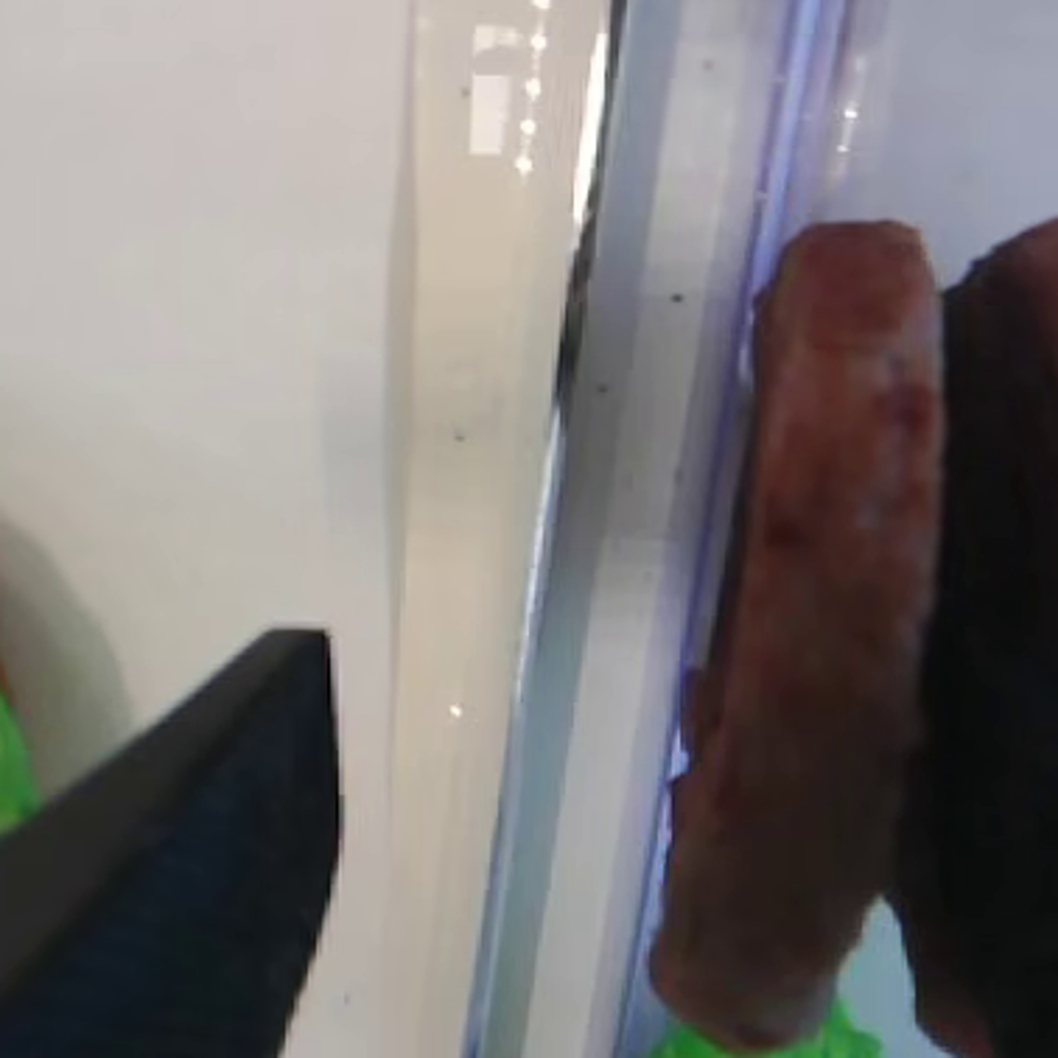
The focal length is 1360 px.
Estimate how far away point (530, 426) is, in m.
0.20
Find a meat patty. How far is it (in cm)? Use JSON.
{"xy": [799, 712], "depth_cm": 11.0}
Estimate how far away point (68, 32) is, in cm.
18.0
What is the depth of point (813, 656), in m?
0.11
